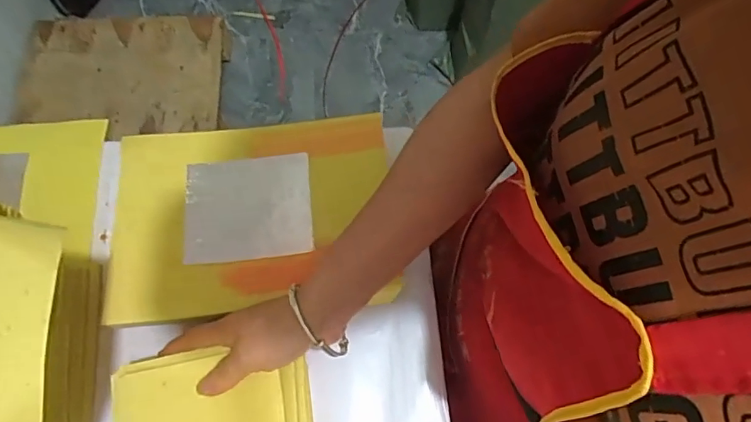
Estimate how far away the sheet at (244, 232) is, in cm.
41.6
